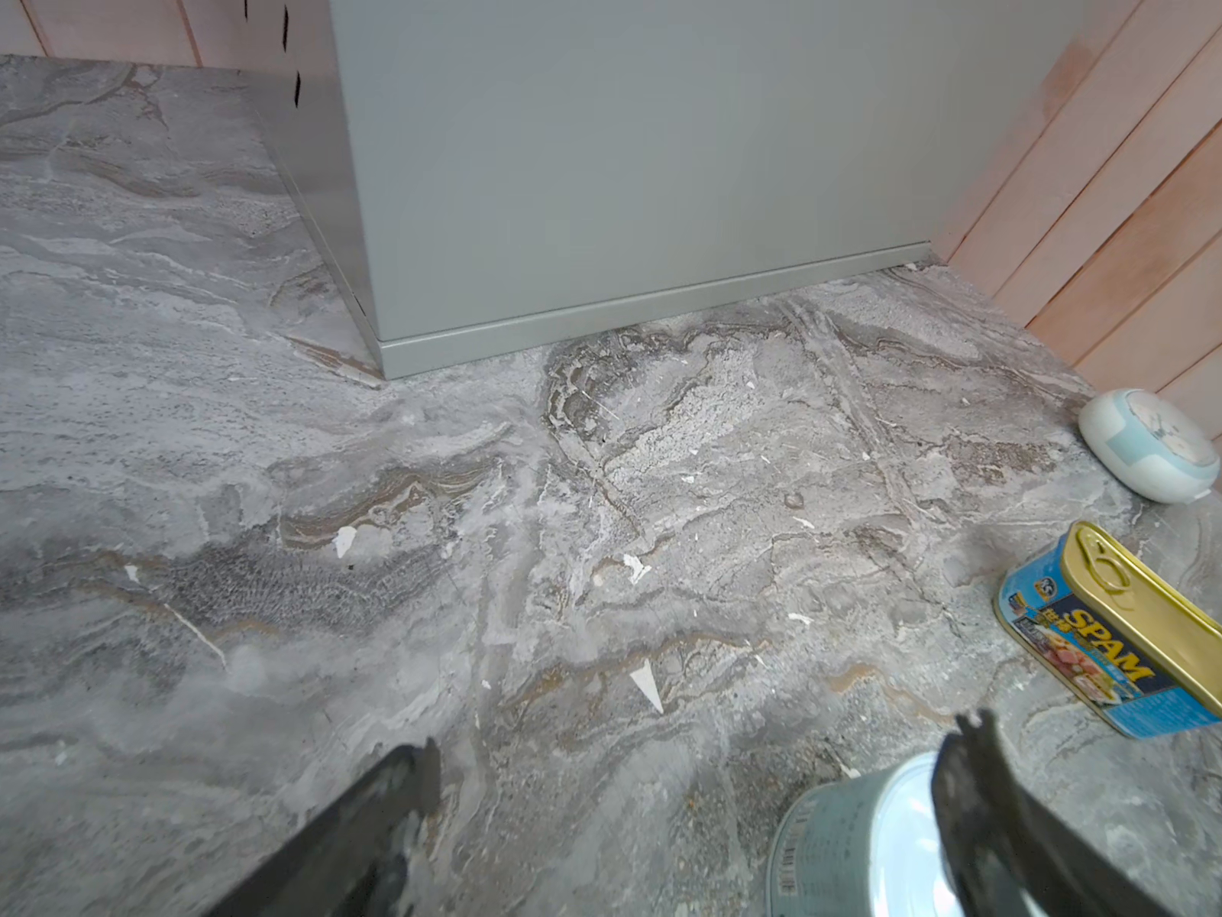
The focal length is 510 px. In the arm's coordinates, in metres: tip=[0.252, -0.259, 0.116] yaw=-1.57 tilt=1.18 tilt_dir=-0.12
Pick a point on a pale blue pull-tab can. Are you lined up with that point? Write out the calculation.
Pale blue pull-tab can: pixel (855, 841)
Where the gripper would land if lowered straight down: (583, 847)
Error right in the image ≈ 0.069 m
Error up in the image ≈ -0.003 m
Image right, in the arm's axes = (cos(yaw), sin(yaw)) = (cos(-1.57), sin(-1.57)) = (0.001, -1.000)
Image up, in the arm's axes = (-sin(yaw), cos(yaw)) = (1.000, 0.001)
Move = error right × image right + error up × image up = 0.069 × (0.001, -1.000) + (-0.003) × (1.000, 0.001) = (-0.003, -0.069) m
New position = tip + move = (0.252, -0.259) + (-0.003, -0.069) = (0.249, -0.328) m
Distance to move = √((-0.003)² + (-0.069)²) = 0.069 m
Lined up (within 0.02 m)? 0.069 ≥ 0.02, so no
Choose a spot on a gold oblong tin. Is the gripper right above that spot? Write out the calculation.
Gold oblong tin: pixel (1133, 635)
Where the gripper would land if lowered straight down: (583, 847)
Error right in the image ≈ 0.246 m
Error up in the image ≈ 0.078 m
Image right, in the arm's axes = (cos(yaw), sin(yaw)) = (cos(-1.57), sin(-1.57)) = (0.001, -1.000)
Image up, in the arm's axes = (-sin(yaw), cos(yaw)) = (1.000, 0.001)
Move = error right × image right + error up × image up = 0.246 × (0.001, -1.000) + 0.078 × (1.000, 0.001) = (0.078, -0.246) m
New position = tip + move = (0.252, -0.259) + (0.078, -0.246) = (0.330, -0.505) m
Distance to move = √(0.078² + (-0.246)²) = 0.258 m
Lined up (within 0.02 m)? 0.258 ≥ 0.02, so no
